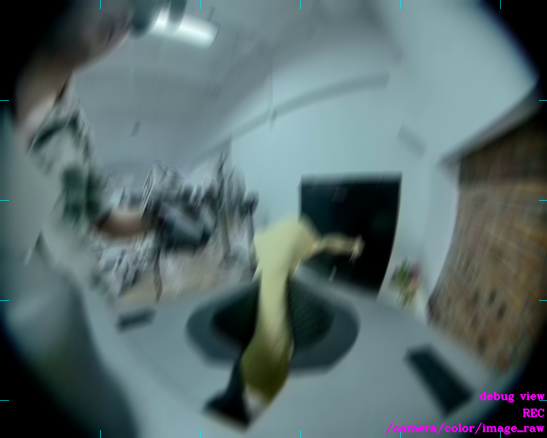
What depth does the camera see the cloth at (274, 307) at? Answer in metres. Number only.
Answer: 0.09
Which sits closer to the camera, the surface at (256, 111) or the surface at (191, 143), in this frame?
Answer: surface at (256, 111)
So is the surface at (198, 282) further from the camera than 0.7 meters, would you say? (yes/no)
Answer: Yes.
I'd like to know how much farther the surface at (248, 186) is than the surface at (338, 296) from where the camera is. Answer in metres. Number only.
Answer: 1.81
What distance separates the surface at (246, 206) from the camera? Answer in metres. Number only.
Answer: 1.47
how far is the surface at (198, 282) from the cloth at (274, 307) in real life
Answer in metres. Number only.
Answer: 2.02
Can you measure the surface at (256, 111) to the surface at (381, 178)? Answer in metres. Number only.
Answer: 1.85
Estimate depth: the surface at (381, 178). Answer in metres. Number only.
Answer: 0.37
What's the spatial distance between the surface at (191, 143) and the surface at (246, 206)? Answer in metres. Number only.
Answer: 3.66
